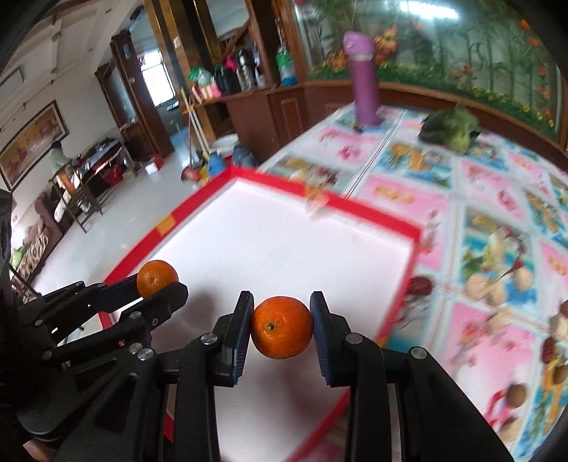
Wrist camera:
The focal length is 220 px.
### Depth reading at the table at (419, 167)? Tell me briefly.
Close to 0.278 m.

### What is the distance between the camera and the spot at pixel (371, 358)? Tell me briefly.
About 0.064 m.

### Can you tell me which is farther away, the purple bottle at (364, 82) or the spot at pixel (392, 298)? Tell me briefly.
Probably the purple bottle at (364, 82).

